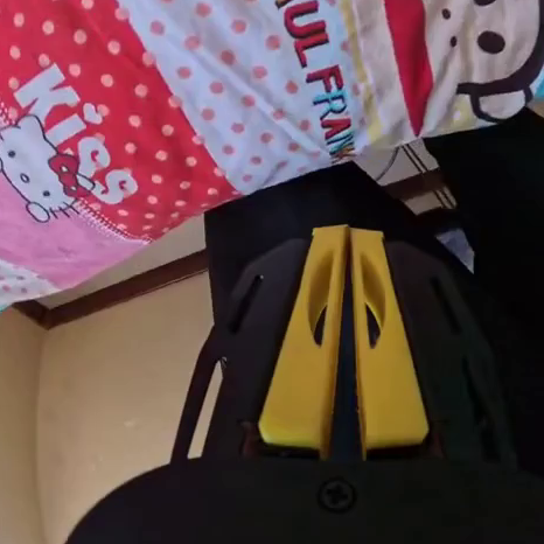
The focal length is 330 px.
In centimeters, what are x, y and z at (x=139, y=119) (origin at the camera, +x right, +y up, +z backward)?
(-8.3, 8.7, -17.9)

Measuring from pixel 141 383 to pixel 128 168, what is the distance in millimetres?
982

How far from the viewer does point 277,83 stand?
17.0cm

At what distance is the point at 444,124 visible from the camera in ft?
0.701

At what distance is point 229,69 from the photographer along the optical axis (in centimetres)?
16.1

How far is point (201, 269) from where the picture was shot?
1135 millimetres

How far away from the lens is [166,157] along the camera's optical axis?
0.662ft

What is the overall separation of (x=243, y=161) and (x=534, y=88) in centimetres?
23.4

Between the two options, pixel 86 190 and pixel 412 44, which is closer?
pixel 412 44

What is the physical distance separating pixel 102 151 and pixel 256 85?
105mm

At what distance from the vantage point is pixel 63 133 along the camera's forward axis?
0.579 ft

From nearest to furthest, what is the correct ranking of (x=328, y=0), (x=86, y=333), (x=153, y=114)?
(x=328, y=0)
(x=153, y=114)
(x=86, y=333)

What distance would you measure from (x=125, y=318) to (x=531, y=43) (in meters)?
1.315

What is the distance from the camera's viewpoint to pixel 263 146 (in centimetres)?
20.6

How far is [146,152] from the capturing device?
0.197 meters

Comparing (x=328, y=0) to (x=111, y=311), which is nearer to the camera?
(x=328, y=0)

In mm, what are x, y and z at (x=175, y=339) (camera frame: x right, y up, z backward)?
(-317, -218, -1063)

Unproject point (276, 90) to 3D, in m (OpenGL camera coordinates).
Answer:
(-0.001, 0.104, -0.174)

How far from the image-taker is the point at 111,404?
1021 millimetres

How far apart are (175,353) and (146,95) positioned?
967mm

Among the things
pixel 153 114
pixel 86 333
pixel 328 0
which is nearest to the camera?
pixel 328 0

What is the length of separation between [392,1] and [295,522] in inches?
8.74
